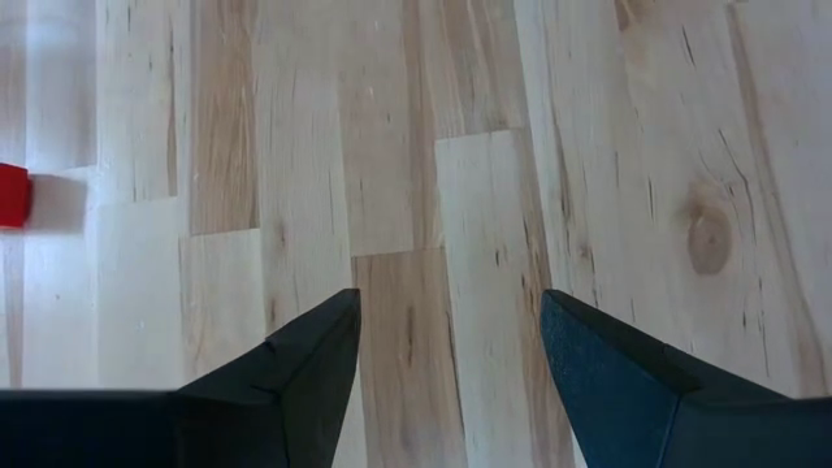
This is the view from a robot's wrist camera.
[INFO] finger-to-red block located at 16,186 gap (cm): 25
